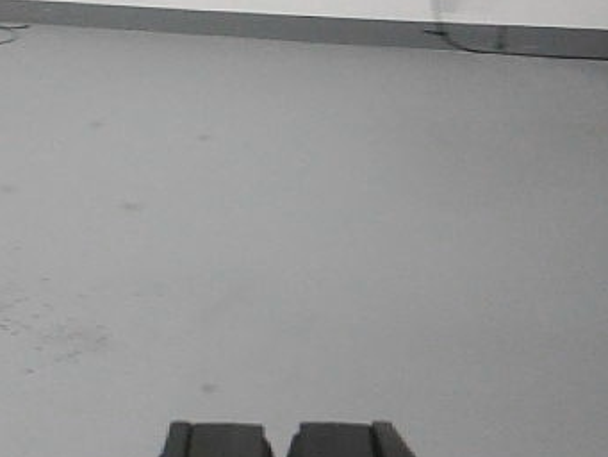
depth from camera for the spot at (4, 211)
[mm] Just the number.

2132

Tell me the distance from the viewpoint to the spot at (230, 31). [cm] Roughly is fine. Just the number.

335

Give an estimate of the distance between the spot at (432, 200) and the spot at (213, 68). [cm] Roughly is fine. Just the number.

119

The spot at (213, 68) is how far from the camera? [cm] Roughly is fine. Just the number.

305

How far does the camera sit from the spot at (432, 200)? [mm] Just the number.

2151

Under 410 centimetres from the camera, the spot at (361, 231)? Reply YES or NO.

YES

